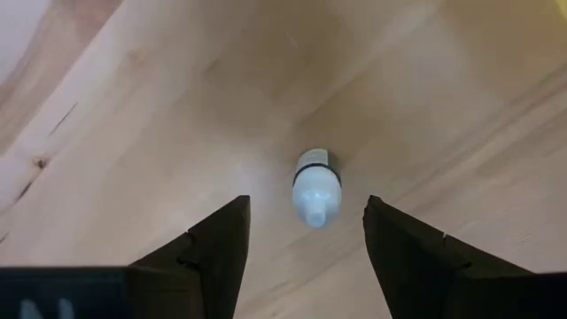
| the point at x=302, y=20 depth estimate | 11.4 cm. |
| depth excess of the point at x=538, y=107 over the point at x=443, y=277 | 5.1 cm. |
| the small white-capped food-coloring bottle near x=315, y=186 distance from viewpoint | 9.6 cm. |
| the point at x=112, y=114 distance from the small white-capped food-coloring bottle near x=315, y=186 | 10.8 cm. |
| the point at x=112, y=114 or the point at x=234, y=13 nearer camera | The point at x=234, y=13. |
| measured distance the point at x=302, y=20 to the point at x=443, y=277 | 10.1 cm. |
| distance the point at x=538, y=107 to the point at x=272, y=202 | 11.9 cm. |
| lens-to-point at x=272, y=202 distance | 14.2 cm. |
